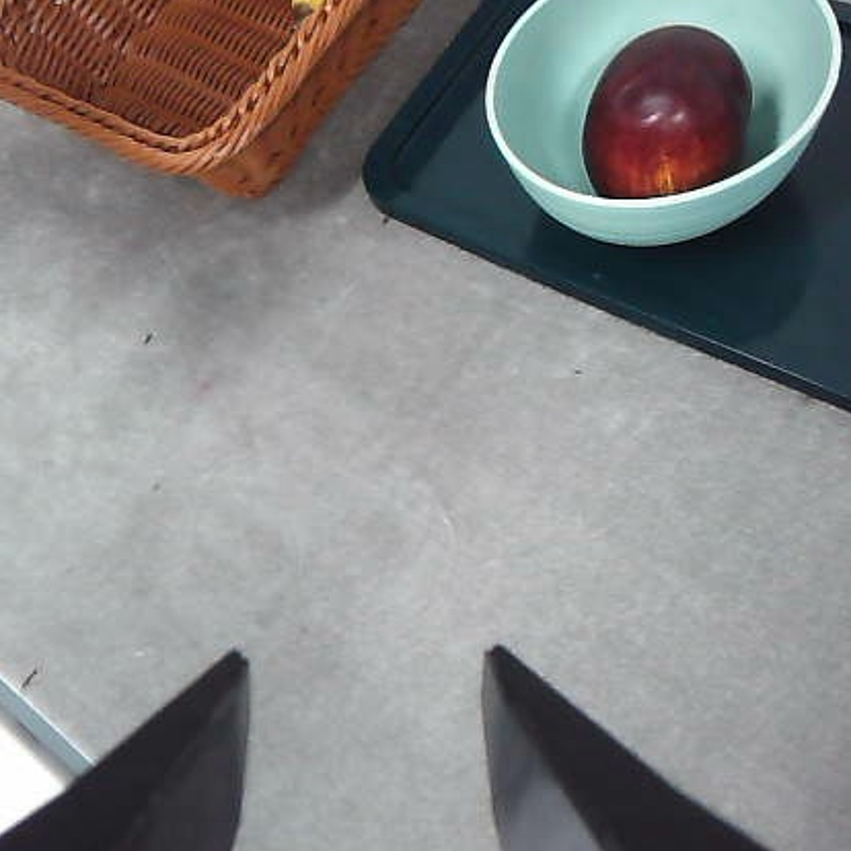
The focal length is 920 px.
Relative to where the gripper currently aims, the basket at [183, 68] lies 9.4 cm to the left and 8.6 cm up.
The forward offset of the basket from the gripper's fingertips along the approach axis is 42.9 cm.
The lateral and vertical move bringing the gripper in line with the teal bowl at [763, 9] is 14.6 cm to the right and 10.2 cm up.
